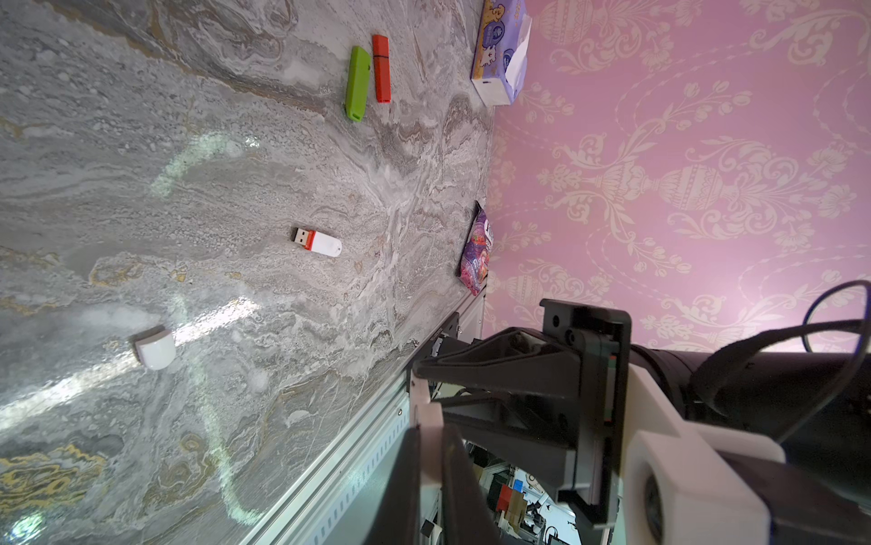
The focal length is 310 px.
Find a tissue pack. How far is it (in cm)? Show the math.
Location: (506, 23)
Endpoints: (475, 48), (526, 56)
Apparent size = √((526 - 475)² + (56 - 48)²) = 52 px
Physical size ≈ 8.5 cm
Distance from the camera = focal length × physical size / apparent size = 310 × 8.5 / 52 = 50.7 cm
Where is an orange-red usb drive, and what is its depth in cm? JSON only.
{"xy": [379, 40], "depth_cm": 29.7}
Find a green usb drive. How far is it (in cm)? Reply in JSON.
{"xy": [361, 61], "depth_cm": 28.0}
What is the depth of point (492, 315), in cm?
88.4
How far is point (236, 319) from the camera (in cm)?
23.0
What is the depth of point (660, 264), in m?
0.65
